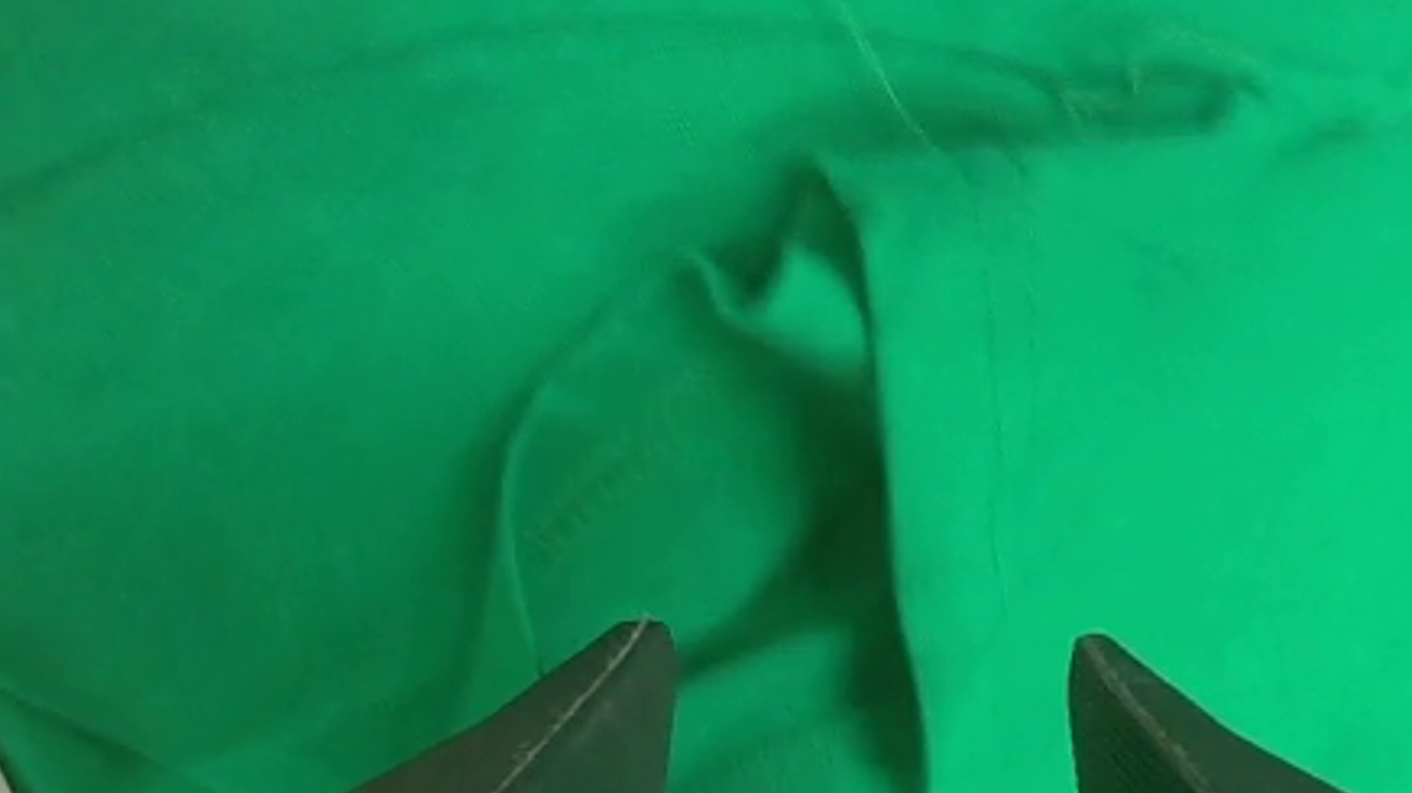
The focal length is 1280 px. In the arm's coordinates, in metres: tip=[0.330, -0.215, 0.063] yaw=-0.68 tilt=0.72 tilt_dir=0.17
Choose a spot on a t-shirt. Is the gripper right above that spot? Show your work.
T-shirt: pixel (892, 205)
Spot straight below the gripper: (719, 544)
Offset right in the picture: about 0.026 m
Offset up in the picture: about 0.046 m
Picture right, in the arm's axes = (cos(yaw), sin(yaw)) = (cos(-0.68), sin(-0.68)) = (0.778, -0.629)
Picture up, in the arm's axes = (-sin(yaw), cos(yaw)) = (0.629, 0.778)
Move = offset right * picture right + offset up * picture up = 0.026 * (0.778, -0.629) + 0.046 * (0.629, 0.778) = (0.049, 0.019) m
Target = tip + move = (0.330, -0.215) + (0.049, 0.019) = (0.379, -0.196) m
Distance to move = sqrt(0.049^2 + 0.019^2) = 0.053 m
Lined up (within 0.02 m)? 0.053 >= 0.02, so no
